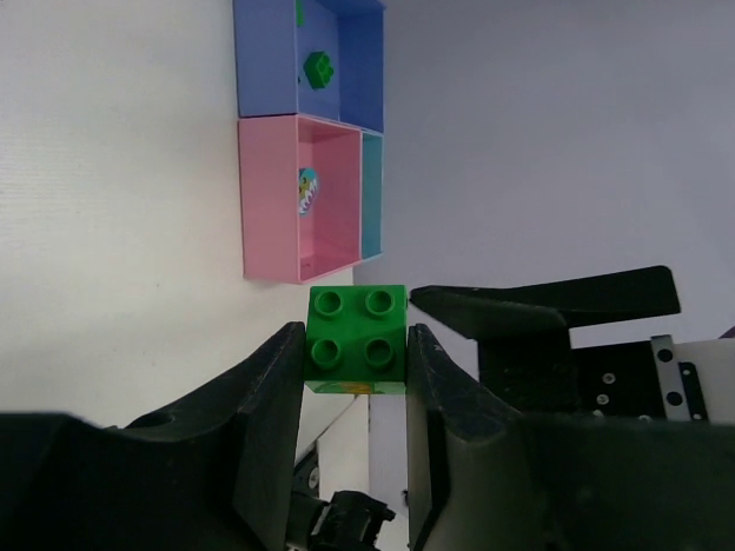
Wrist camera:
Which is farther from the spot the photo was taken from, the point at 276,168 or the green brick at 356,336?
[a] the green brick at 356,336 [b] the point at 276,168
b
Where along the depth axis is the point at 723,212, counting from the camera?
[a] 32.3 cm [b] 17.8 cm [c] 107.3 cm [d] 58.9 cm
d
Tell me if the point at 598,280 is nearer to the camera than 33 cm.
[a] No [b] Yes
b
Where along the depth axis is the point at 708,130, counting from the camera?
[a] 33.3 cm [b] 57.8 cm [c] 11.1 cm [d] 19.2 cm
b
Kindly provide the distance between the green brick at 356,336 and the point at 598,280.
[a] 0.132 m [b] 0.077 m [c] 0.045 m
a
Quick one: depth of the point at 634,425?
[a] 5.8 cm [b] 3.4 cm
b
